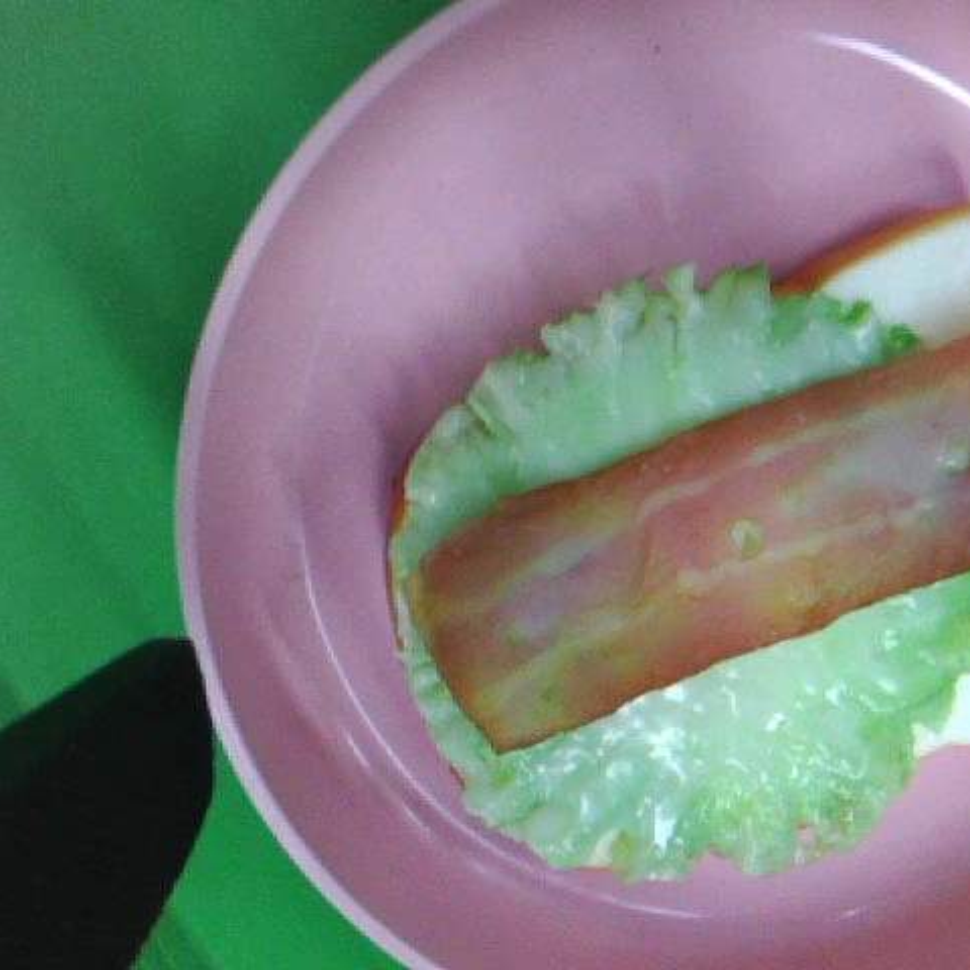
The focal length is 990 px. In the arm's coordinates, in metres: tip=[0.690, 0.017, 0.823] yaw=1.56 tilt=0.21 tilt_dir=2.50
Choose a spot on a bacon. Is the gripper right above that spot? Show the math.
Bacon: at (857, 490)
Going straight down, the gripper lands at: (566, 569)
Error right in the image ≈ 0.050 m
Error up in the image ≈ 0.015 m
Image right, in the arm's axes = (cos(yaw), sin(yaw)) = (cos(1.56), sin(1.56)) = (0.011, 1.000)
Image up, in the arm's axes = (-sin(yaw), cos(yaw)) = (-1.000, 0.011)
Move = error right * image right + error up * image up = 0.050 * (0.011, 1.000) + 0.015 * (-1.000, 0.011) = (-0.014, 0.050) m
Goal = tip + move = (0.690, 0.017) + (-0.014, 0.050) = (0.676, 0.067) m
Length of the move = sqrt((-0.014)^2 + 0.050^2) = 0.052 m
Lined up (within 0.02 m)? 0.052 >= 0.02, so no
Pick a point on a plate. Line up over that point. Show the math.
Plate: at (538, 152)
Going straight down, the gripper lands at: (566, 569)
Error right in the image ≈ -0.003 m
Error up in the image ≈ 0.071 m
Image right, in the arm's axes = (cos(yaw), sin(yaw)) = (cos(1.56), sin(1.56)) = (0.011, 1.000)
Image up, in the arm's axes = (-sin(yaw), cos(yaw)) = (-1.000, 0.011)
Move = error right * image right + error up * image up = -0.003 * (0.011, 1.000) + 0.071 * (-1.000, 0.011) = (-0.071, -0.002) m
Goal = tip + move = (0.690, 0.017) + (-0.071, -0.002) = (0.619, 0.015) m
Length of the move = sqrt((-0.071)^2 + (-0.002)^2) = 0.071 m
Lined up before moving (within 0.02 m)? 0.071 >= 0.02, so no
